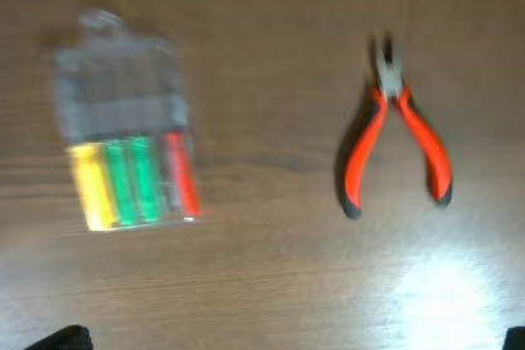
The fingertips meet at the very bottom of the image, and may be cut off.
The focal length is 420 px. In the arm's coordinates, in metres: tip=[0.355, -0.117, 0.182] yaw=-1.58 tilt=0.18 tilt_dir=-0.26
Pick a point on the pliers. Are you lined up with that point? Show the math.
Pliers: pixel (393, 91)
Going straight down, the gripper lands at: (284, 173)
Error right in the picture ≈ 0.067 m
Error up in the picture ≈ 0.054 m
Picture right, in the arm's axes = (cos(yaw), sin(yaw)) = (cos(-1.58), sin(-1.58)) = (-0.009, -1.000)
Picture up, in the arm's axes = (-sin(yaw), cos(yaw)) = (1.000, -0.009)
Move = error right × picture right + error up × picture up = 0.067 × (-0.009, -1.000) + 0.054 × (1.000, -0.009) = (0.053, -0.067) m
Goal = tip + move = (0.355, -0.117) + (0.053, -0.067) = (0.408, -0.184) m
Distance to move = √(0.053² + (-0.067)²) = 0.085 m
Lined up (within 0.02 m)? 0.085 ≥ 0.02, so no
